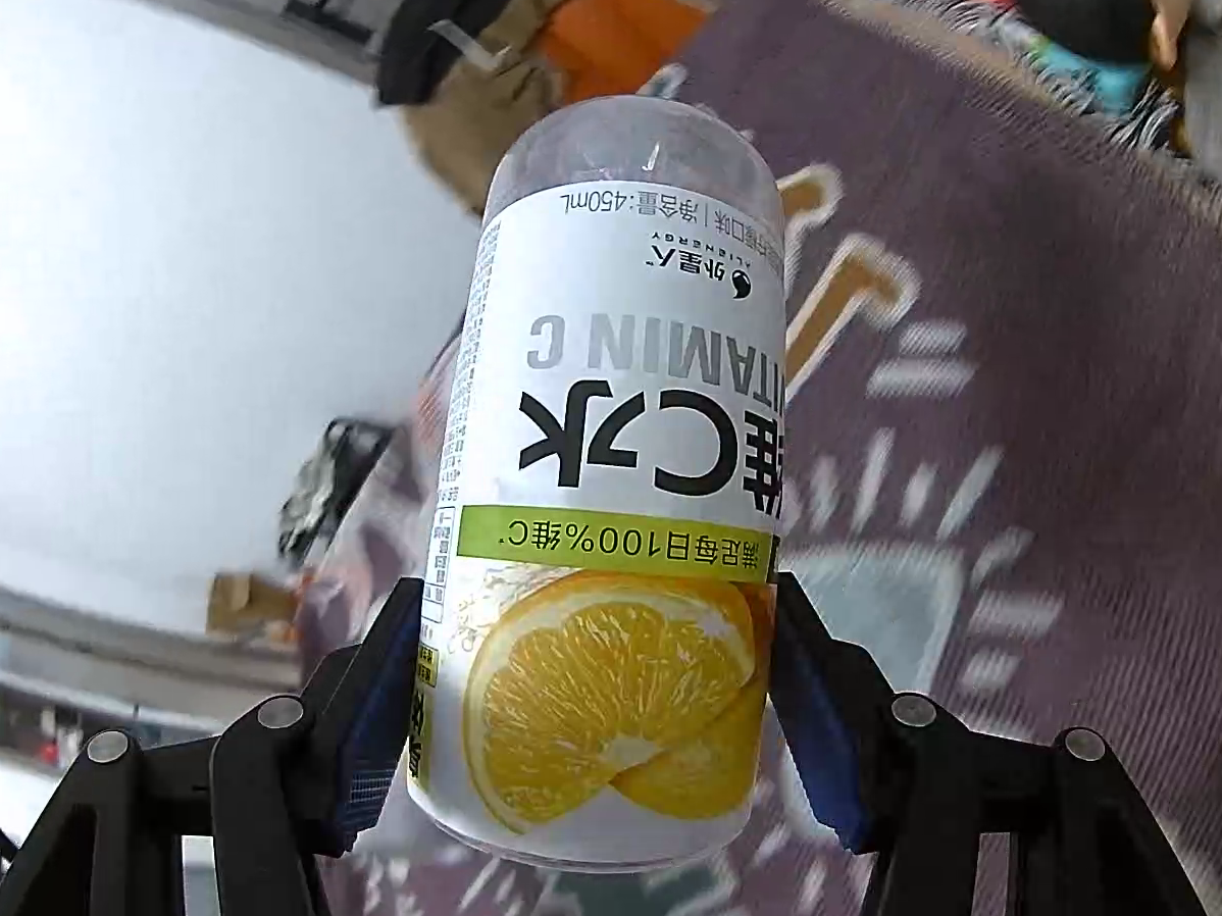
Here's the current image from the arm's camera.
- depth of the white orange-printed plastic cup at column 611, row 501
Use centimeters. Use a full sentence.
- The distance from the camera to the white orange-printed plastic cup at column 611, row 501 is 8.7 cm.
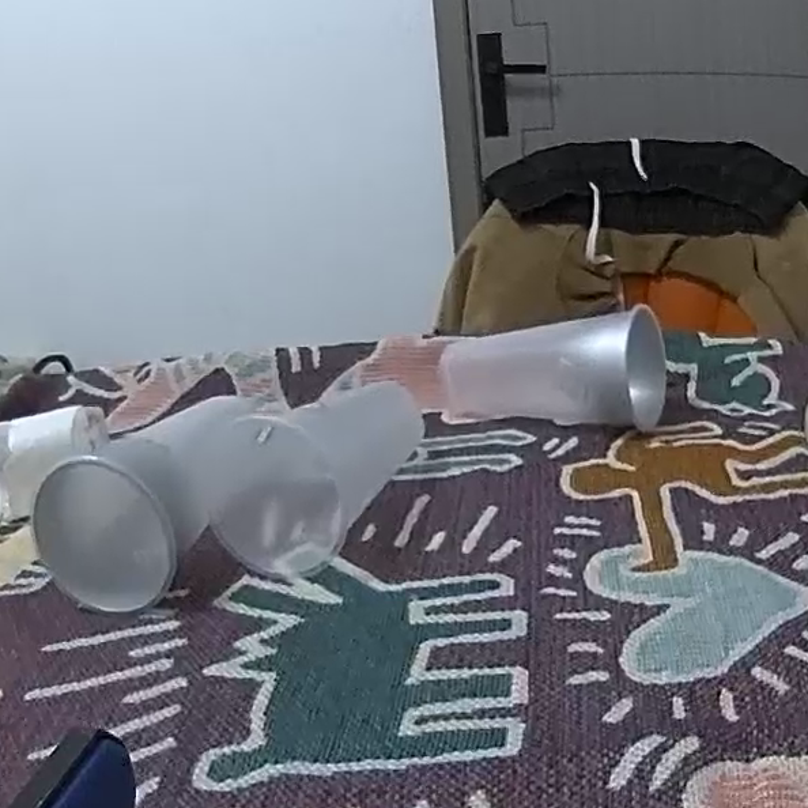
- depth of the tall frosted cup at column 551, row 369
Use centimeters. Use a full sentence.
- The distance from the camera to the tall frosted cup at column 551, row 369 is 55.5 cm.
